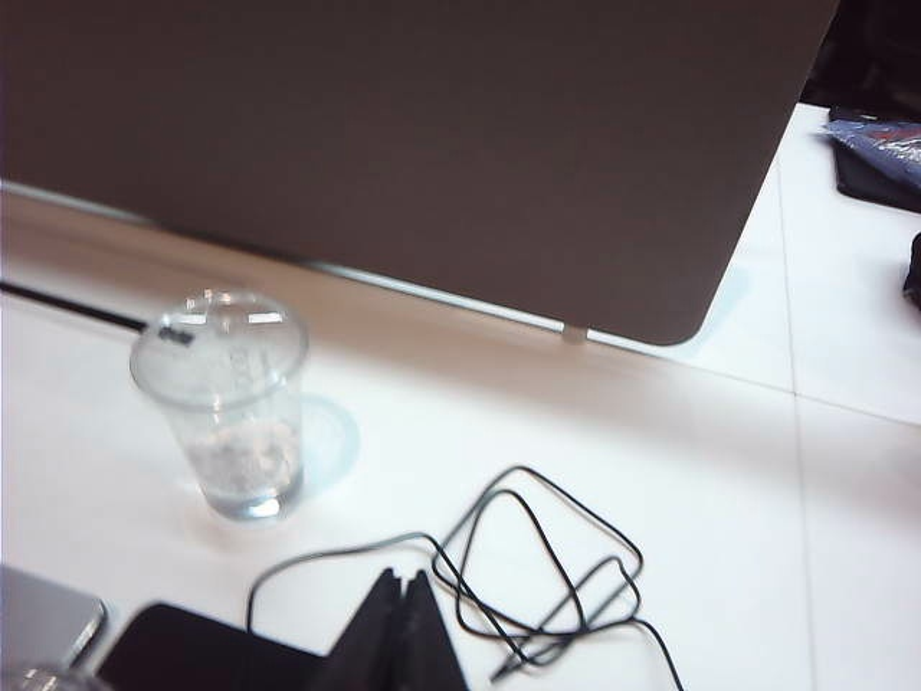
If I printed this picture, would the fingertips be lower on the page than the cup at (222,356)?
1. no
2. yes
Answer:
2
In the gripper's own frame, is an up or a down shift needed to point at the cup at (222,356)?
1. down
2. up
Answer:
1
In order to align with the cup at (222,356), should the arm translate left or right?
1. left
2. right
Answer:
1
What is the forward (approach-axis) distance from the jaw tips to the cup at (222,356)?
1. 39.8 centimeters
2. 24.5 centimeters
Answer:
2
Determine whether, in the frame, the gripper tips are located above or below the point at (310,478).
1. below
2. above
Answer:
1
